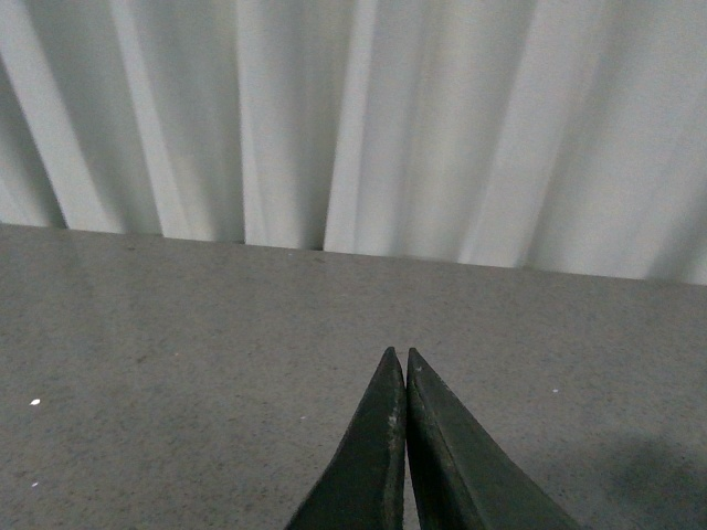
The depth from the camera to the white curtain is 21 in.
